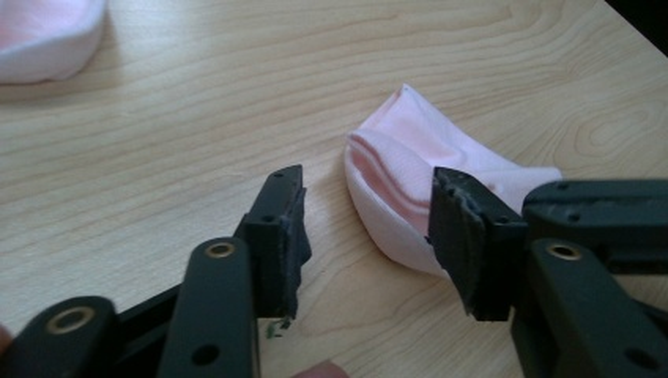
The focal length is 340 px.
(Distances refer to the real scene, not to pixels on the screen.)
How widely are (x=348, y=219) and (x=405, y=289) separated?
0.032m

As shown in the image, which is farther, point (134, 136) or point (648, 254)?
point (134, 136)

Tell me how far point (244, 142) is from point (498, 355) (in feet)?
0.402

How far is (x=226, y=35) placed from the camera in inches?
6.12

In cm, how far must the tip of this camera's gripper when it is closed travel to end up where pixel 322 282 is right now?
2.9

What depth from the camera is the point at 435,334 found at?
11.9cm

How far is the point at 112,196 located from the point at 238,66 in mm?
76

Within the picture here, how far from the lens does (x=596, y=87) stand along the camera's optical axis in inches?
10.54

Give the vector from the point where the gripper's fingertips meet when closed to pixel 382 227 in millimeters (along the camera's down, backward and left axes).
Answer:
(6, 0, -6)

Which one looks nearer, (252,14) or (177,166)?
(177,166)

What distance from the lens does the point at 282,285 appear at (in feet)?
0.209

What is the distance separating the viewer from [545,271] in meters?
0.058

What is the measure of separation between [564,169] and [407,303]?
141 mm

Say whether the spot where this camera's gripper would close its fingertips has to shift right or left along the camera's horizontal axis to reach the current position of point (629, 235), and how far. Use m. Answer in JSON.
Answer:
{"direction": "right", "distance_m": 0.063}

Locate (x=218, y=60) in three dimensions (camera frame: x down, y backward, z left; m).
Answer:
(-0.055, -0.146, 0.049)

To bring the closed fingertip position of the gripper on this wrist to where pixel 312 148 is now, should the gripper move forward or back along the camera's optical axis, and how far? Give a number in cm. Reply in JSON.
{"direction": "forward", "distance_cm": 2.8}

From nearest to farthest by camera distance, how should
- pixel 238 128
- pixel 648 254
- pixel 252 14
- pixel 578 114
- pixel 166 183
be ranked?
pixel 648 254
pixel 166 183
pixel 238 128
pixel 252 14
pixel 578 114

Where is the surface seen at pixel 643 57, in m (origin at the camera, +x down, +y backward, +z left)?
(-0.132, -0.342, -0.314)

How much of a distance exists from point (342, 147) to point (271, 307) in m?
0.091

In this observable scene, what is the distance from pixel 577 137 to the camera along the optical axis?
8.61 inches

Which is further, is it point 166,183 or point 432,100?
point 432,100

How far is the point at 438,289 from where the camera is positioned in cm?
12.8

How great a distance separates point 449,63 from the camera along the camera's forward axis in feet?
0.684

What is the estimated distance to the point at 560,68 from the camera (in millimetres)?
261

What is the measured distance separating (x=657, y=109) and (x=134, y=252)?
15.48 inches

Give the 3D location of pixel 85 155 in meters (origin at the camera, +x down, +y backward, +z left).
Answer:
(-0.011, -0.108, 0.079)

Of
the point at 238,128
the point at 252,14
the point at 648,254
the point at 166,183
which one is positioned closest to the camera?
the point at 648,254
